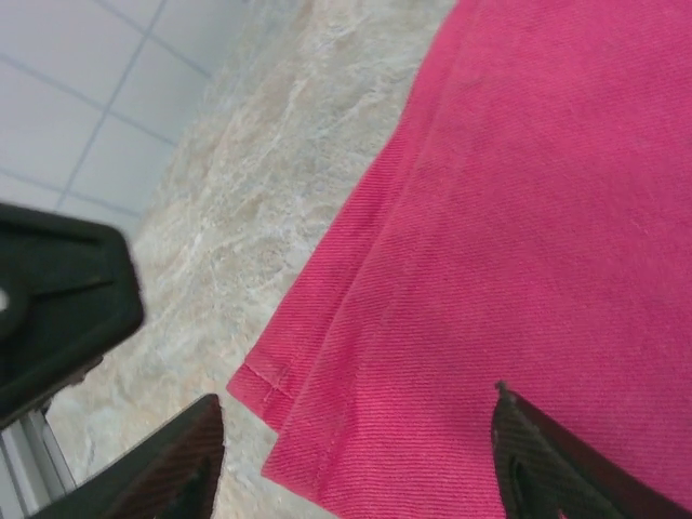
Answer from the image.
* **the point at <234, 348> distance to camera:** 232 millimeters.
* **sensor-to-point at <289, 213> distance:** 231 millimeters.
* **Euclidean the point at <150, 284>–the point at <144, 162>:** 128 millimeters.
